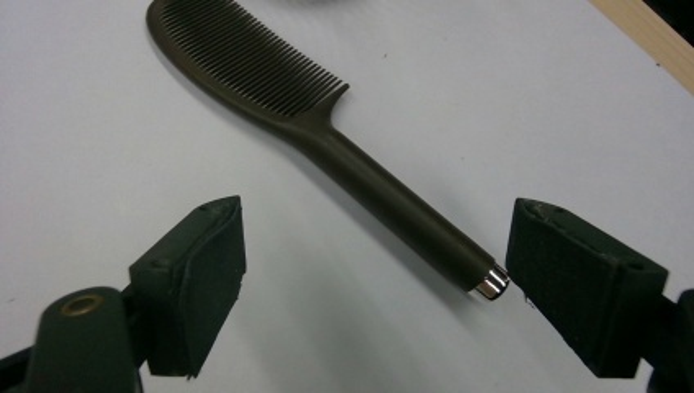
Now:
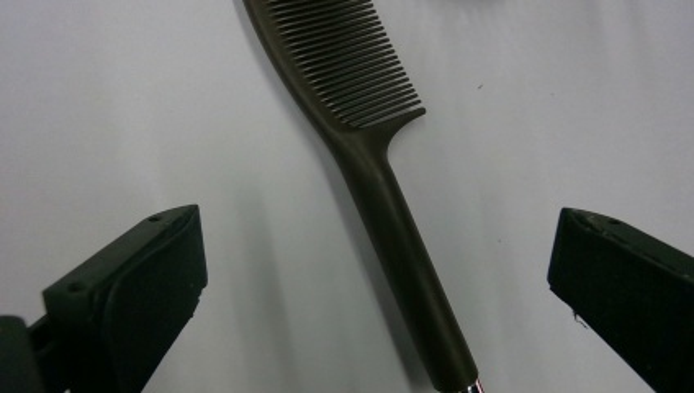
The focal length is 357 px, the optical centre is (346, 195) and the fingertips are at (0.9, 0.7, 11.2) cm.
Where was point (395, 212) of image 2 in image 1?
[361, 163]
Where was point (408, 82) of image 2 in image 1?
[322, 68]
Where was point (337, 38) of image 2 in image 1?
[242, 51]
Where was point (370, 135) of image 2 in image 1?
[310, 113]
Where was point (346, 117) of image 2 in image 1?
[283, 108]
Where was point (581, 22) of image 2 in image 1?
out of view
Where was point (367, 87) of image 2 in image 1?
[290, 83]
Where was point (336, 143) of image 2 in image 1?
[285, 129]
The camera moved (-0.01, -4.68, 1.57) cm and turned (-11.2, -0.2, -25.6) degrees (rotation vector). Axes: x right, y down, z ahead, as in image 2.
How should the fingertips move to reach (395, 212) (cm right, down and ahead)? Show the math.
In image 1: (361, 163)
Lens distortion: small
Corrected for the turn = (361, 163) rotated by (11.2, 0.2, 25.6) degrees = (391, 103)
Parallax in y = 103 - 212 = -109 px
Pixels from centre = 103 - 195 = -92 px
Depth = (focal length · move down - pixels from centre · move ahead) / parallax = (357 · (-4.68) - (-92) · 1.57) / (-109) = (-1670.76 - (-144.44)) / (-109) = -1526.32 / (-109) = 14.0 cm
Right of the camera = (x - centre x) · depth / focal length = (395 - 346) · 14.0 / 357 = 1.9 cm
Down from the camera = (y - centre y) · depth / focal length = (212 - 195) · 14.0 / 357 = 0.7 cm
Offset = (right, down, depth) - fingertips = (1.9, 0.7, 14.0) - (0.9, 0.7, 11.2) = (1.0, 0.0, 2.8) cm
Is that point where the fingertips would close? no
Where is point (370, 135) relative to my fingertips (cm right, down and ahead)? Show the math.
In image 1: (310, 113)
Lens distortion: small
Corrected for the turn = (310, 113) rotated by (11.2, 0.2, 25.6) degrees = (367, 29)
Parallax in y = 29 - 135 = -106 px
Pixels from centre = 29 - 195 = -166 px
Depth = (focal length · move down - pixels from centre · move ahead) / parallax = (357 · (-4.68) - (-166) · 1.57) / (-106) = (-1670.76 - (-260.62)) / (-106) = -1410.14 / (-106) = 13.3 cm
Right of the camera = (x - centre x) · depth / focal length = (370 - 346) · 13.3 / 357 = 0.9 cm
Down from the camera = (y - centre y) · depth / focal length = (135 - 195) · 13.3 / 357 = -2.2 cm
Offset = (right, down, depth) - fingertips = (0.9, -2.2, 13.3) - (0.9, 0.7, 11.2) = (0.0, -2.9, 2.1) cm
Is that point where the fingertips would close? no
